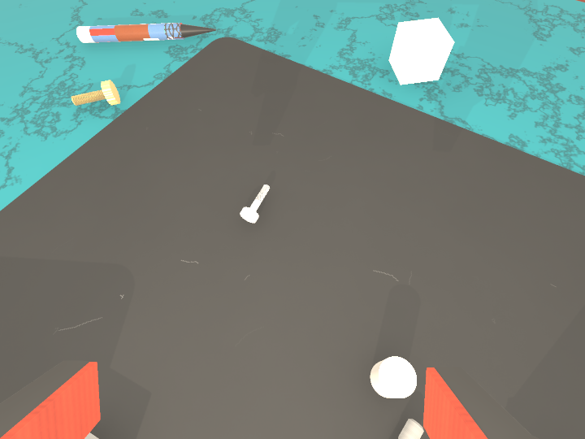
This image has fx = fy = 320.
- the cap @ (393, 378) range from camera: 15 centimeters
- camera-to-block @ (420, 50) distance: 25 centimeters
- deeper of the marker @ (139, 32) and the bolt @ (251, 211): the marker
